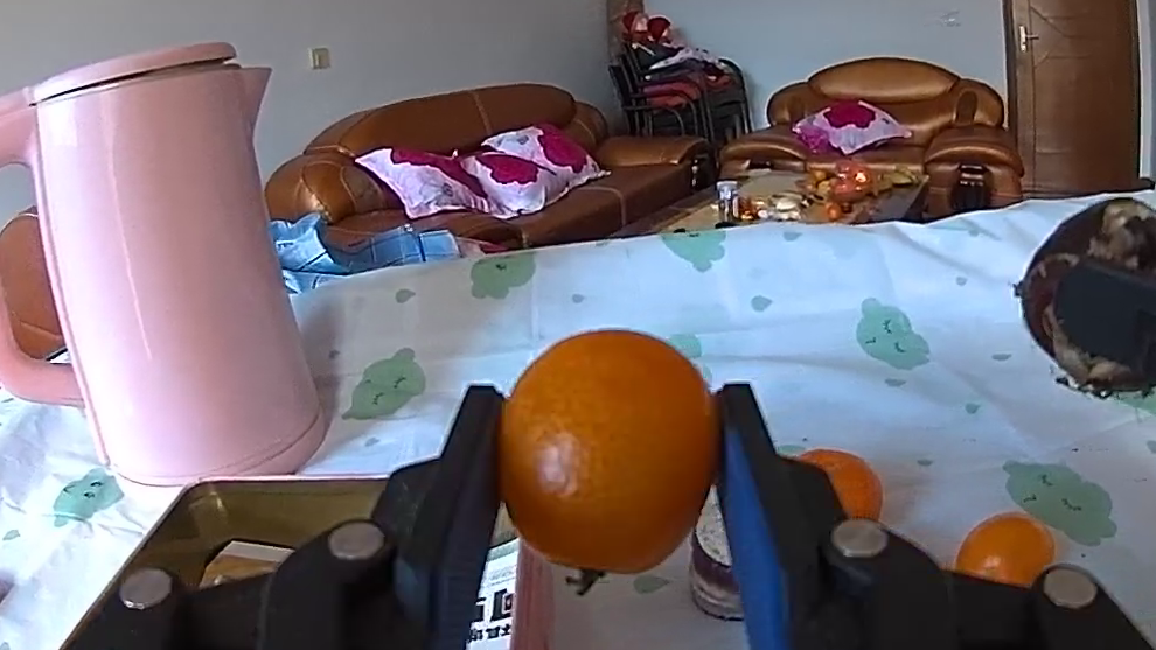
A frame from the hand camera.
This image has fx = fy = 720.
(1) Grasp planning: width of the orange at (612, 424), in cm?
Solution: 3.3 centimetres
